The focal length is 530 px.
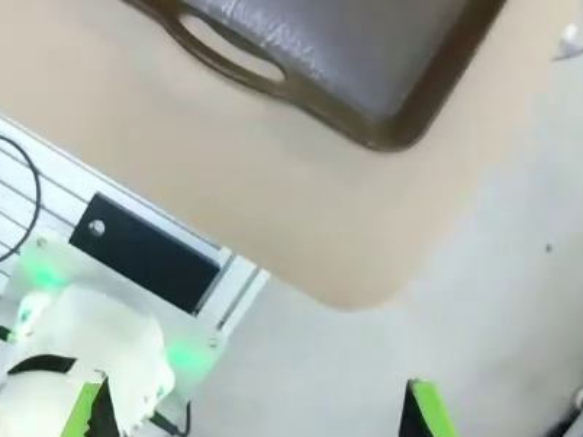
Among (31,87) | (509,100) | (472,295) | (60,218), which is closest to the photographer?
(31,87)

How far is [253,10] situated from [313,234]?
17.0cm

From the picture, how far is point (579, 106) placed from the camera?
4.890ft

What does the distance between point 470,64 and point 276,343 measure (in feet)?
4.088

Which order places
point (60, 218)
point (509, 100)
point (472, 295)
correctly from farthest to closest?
point (472, 295), point (60, 218), point (509, 100)

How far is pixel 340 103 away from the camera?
370 mm

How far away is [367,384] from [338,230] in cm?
130.2

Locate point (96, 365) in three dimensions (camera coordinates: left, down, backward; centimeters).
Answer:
(16.8, 12.7, -42.2)

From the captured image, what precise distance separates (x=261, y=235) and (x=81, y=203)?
22.9cm

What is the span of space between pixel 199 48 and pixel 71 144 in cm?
11.9

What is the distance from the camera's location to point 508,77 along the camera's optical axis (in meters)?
0.388

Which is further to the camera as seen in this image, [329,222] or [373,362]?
[373,362]

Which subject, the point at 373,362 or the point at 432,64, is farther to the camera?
the point at 373,362

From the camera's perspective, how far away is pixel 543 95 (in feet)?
4.811

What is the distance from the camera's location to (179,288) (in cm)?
53.9

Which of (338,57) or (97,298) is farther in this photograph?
(97,298)

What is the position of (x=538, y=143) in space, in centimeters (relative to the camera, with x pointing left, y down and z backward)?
(-76.5, -23.7, -149.5)

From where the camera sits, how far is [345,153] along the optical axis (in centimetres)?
38.5

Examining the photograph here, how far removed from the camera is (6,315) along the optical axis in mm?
510

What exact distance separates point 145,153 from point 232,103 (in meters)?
0.072

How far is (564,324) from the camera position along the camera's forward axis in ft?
5.384

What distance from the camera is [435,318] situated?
5.129ft

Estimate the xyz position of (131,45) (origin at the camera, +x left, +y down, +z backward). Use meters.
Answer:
(0.111, -0.123, -0.347)
